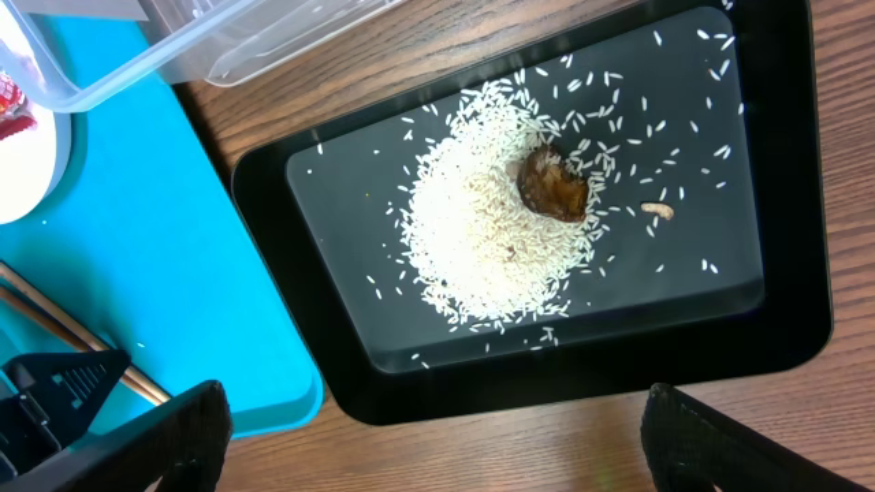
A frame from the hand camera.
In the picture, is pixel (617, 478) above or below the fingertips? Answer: below
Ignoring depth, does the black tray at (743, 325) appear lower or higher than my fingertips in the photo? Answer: higher
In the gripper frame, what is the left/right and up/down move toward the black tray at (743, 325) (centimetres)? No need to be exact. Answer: 17 right and 7 down
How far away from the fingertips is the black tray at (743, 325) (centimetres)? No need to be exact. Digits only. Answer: 23
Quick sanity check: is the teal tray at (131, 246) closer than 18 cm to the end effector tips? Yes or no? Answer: no
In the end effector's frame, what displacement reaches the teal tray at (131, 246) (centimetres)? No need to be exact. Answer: 22 left, 6 down and 22 forward
